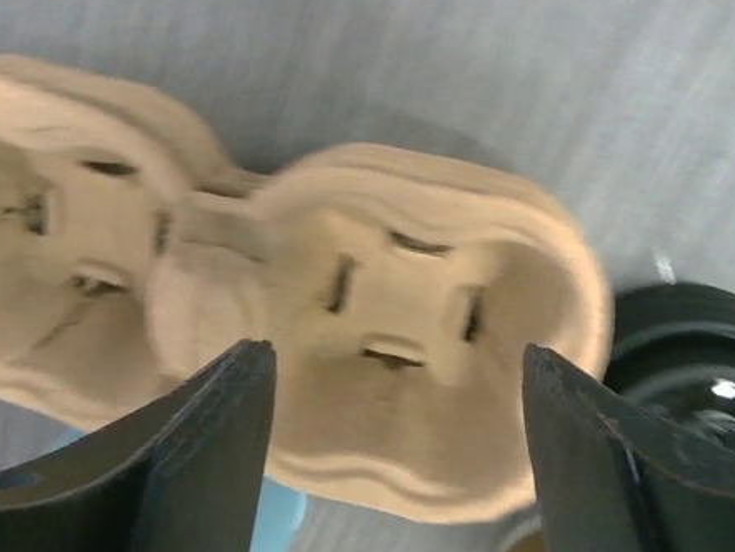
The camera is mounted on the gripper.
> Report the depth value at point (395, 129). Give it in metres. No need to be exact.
0.22 m
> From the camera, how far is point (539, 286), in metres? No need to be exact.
0.18 m
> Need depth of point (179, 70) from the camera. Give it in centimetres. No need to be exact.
23 cm
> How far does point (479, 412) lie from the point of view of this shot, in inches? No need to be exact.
8 in
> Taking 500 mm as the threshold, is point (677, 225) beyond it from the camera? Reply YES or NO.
NO
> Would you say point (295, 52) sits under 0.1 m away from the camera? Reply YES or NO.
NO
